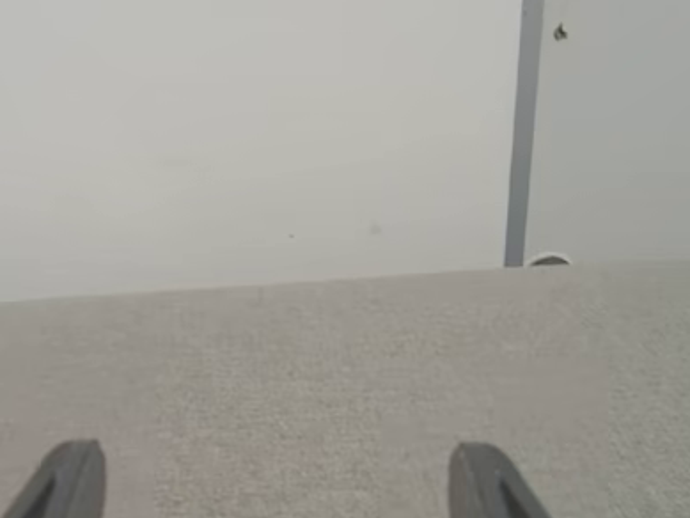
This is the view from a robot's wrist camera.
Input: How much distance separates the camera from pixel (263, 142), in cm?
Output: 63.8 centimeters
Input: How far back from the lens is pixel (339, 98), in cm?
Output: 63.4 centimeters
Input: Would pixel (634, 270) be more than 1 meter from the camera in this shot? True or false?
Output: false
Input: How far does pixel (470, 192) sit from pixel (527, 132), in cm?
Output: 7.4 centimeters
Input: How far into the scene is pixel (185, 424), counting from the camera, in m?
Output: 0.331 meters
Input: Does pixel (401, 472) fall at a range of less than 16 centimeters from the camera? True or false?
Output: false
